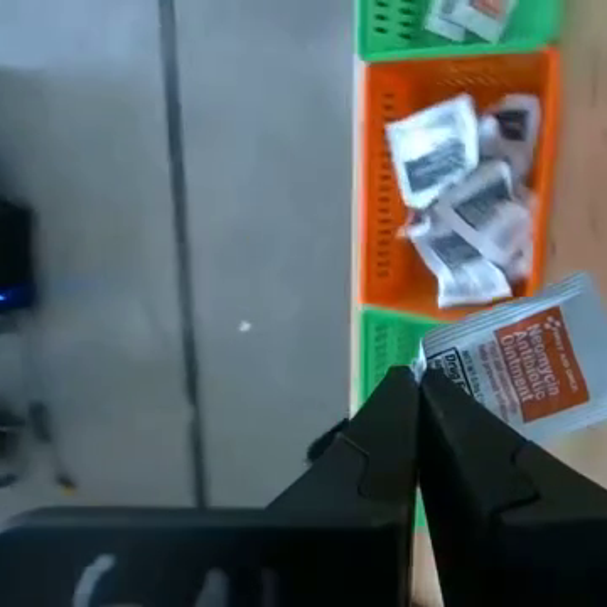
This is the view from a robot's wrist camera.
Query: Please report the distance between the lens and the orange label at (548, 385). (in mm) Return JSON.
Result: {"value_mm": 109}
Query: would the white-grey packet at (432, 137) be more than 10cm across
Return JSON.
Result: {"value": false}
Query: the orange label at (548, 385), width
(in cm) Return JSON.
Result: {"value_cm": 1.4}
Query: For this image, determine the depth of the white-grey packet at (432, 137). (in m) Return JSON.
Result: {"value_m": 0.306}
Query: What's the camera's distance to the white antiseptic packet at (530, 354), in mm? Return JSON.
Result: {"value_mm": 109}
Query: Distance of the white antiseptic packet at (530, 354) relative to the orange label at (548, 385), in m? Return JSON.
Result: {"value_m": 0.007}
